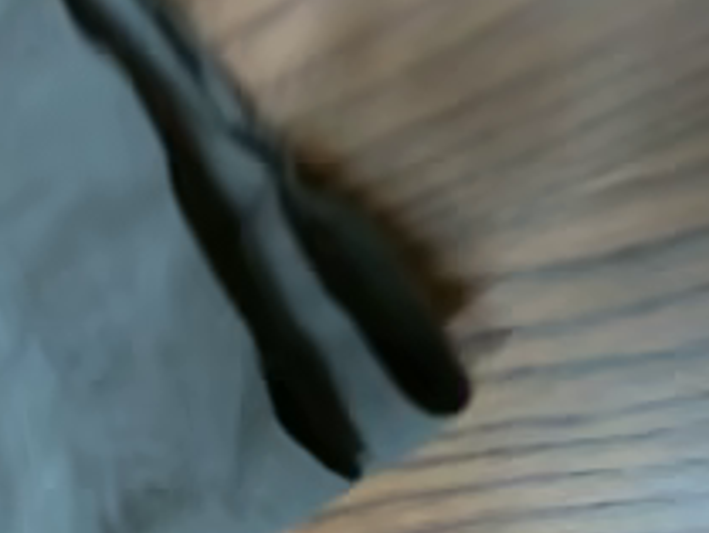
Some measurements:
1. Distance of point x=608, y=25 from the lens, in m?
Point x=608, y=25 sits about 0.165 metres away.
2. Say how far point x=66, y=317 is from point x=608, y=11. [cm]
11.2 centimetres or so.
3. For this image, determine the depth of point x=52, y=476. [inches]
Close to 8.9 inches.
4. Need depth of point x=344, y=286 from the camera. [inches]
It's roughly 7.3 inches from the lens.
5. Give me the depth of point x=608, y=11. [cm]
Point x=608, y=11 sits about 16.4 centimetres away.
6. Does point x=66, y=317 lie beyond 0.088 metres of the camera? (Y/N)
Y
